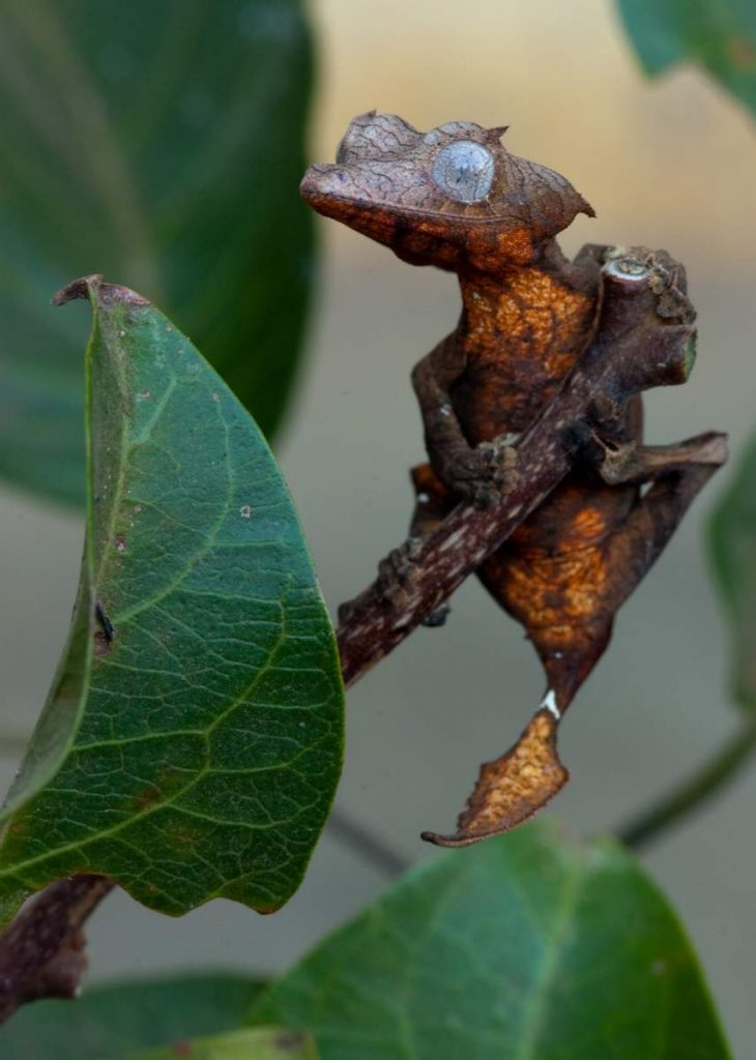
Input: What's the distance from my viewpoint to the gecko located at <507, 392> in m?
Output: 0.168 metres
